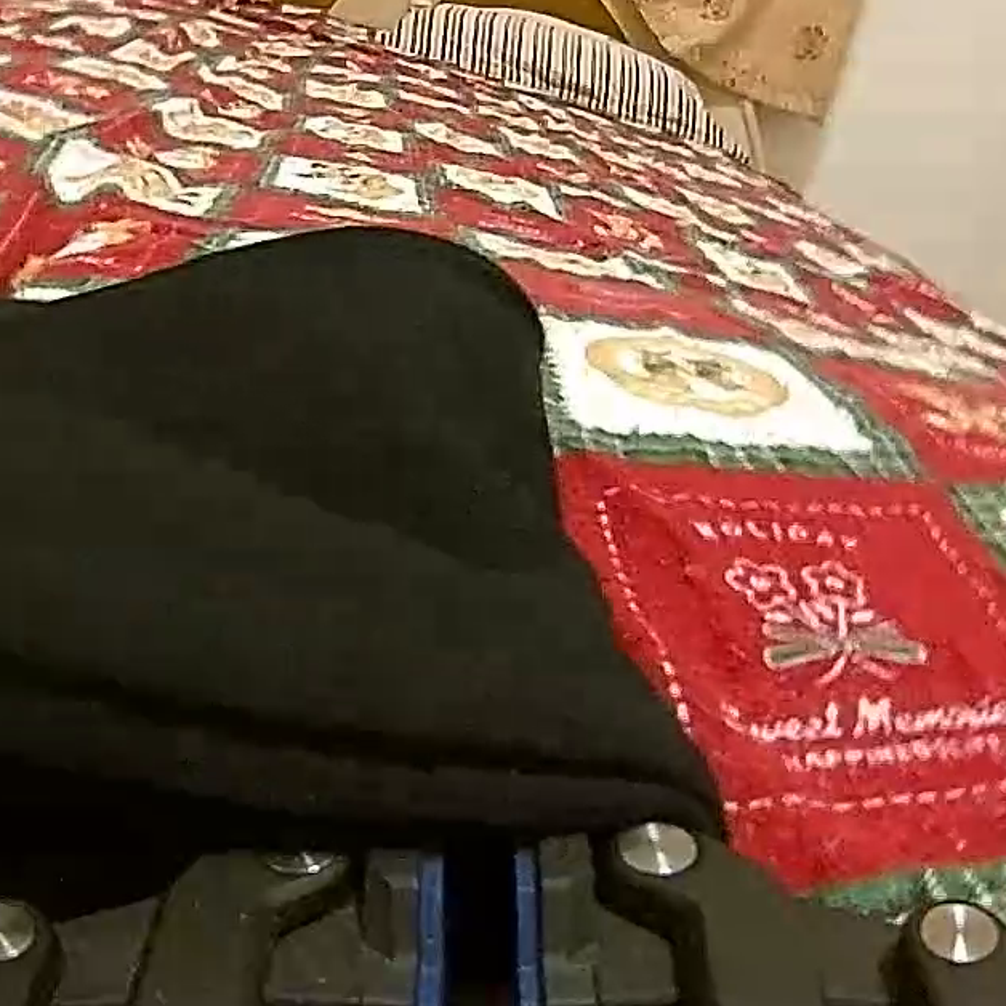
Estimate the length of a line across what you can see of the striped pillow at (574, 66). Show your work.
True size ≈ 54.5 cm
Opposite edges: (404, 11), (712, 111)
Size in the image = √((712 - 404)² + (111 - 11)²) = 324 px
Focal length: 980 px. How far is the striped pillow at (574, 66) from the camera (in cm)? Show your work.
Distance from the camera = focal length · true size / size in the image = 980 · 54.5 / 324 = 164.8 cm
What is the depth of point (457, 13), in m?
1.592
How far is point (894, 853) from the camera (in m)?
0.111
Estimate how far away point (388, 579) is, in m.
0.113
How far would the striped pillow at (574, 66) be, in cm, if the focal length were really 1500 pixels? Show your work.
Distance from the camera = focal length · true size / size in the image = 1500 · 54.5 / 324 = 252.3 cm
